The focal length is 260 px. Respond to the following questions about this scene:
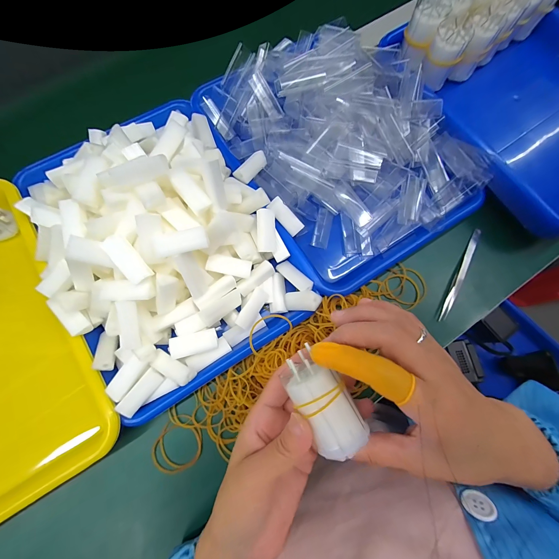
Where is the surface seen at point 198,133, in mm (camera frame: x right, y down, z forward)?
(-98, -178, 322)

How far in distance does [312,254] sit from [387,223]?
9.8 cm

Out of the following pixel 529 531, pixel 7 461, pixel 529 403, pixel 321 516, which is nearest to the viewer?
pixel 529 531

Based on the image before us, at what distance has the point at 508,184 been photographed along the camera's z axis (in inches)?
12.30

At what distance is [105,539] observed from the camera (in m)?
0.26

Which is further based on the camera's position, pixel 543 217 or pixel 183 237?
pixel 543 217

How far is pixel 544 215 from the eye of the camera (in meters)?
0.30

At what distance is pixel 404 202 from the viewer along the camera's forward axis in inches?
12.27

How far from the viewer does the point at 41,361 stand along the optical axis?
0.39 meters

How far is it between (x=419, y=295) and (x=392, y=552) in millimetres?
236

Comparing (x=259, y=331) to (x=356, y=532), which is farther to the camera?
(x=259, y=331)

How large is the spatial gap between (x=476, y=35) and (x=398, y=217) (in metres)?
0.23

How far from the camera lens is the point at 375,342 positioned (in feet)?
0.55

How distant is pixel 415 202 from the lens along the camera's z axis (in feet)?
1.03

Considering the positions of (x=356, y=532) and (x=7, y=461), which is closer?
(x=356, y=532)

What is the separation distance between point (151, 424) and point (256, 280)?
0.665 ft

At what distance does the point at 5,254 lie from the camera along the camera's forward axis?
343mm

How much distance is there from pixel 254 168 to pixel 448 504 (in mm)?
350

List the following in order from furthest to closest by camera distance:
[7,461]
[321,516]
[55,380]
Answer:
[55,380] → [7,461] → [321,516]

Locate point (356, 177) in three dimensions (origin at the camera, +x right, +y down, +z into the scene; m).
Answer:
(0.090, -0.120, 0.311)

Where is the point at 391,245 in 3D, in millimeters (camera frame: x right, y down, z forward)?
(135, -41, 320)

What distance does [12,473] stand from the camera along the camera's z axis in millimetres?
343

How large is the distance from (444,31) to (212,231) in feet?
1.16
